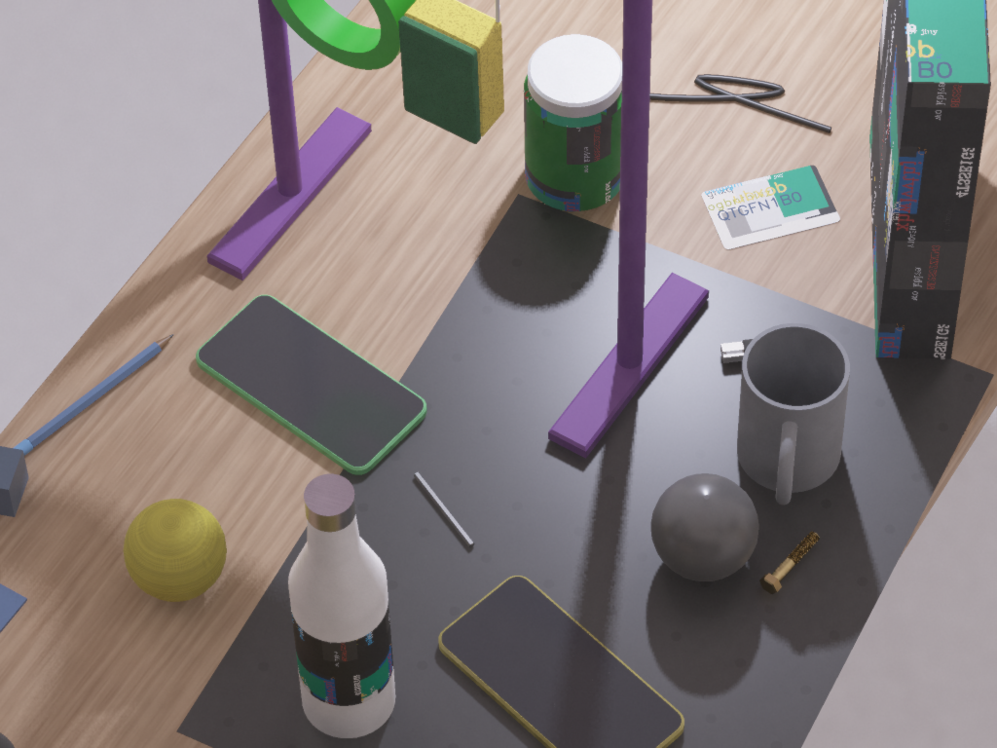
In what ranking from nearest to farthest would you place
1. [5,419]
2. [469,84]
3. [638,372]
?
[469,84], [638,372], [5,419]

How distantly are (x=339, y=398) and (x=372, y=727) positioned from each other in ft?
0.842

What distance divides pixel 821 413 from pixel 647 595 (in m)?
0.164

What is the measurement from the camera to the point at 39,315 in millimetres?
3625

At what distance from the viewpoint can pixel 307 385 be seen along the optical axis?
242.6 cm

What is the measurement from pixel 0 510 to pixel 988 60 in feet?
2.337

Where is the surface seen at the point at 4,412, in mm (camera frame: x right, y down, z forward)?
(-491, 38, 3554)

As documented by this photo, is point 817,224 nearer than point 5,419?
Yes

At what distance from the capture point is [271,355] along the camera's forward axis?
2.441 m

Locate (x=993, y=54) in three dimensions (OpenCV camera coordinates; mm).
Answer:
(360, -233, 2602)

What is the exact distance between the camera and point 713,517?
2.286 m

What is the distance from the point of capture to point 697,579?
2.313 metres

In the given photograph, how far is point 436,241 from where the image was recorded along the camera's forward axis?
8.229ft

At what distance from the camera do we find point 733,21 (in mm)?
2624

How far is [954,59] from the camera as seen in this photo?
87.41 inches

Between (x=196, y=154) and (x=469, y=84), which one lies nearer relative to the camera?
(x=469, y=84)

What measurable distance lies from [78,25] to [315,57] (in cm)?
129.3
